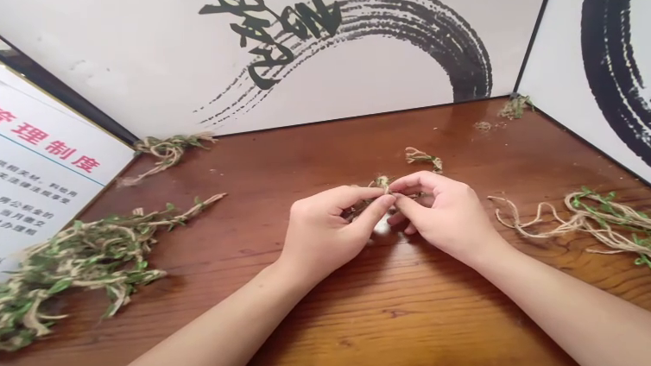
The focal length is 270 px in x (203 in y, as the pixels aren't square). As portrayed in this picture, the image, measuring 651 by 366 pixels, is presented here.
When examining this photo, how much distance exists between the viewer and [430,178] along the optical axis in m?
0.255

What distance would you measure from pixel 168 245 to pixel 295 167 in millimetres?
204

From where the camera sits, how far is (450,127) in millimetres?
428

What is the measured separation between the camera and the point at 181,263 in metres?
0.359

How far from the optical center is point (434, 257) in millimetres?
261

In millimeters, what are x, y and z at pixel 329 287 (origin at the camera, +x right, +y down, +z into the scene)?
(6, 140, 275)

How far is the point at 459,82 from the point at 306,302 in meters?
0.492

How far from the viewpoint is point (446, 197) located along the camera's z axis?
0.762 feet

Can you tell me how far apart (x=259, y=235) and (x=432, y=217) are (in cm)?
21.4

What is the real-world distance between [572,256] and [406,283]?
6.66 inches

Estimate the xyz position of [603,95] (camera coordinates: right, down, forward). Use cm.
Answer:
(34.8, -15.0, 27.4)

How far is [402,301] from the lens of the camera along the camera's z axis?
9.37 inches

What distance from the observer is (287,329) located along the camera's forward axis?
255mm

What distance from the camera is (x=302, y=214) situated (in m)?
0.239

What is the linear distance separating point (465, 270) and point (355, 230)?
0.403 feet

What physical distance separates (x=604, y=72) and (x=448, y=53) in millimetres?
219

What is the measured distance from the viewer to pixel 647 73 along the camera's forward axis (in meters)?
0.220

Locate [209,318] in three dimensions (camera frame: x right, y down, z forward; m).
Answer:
(-0.084, 0.137, 0.231)
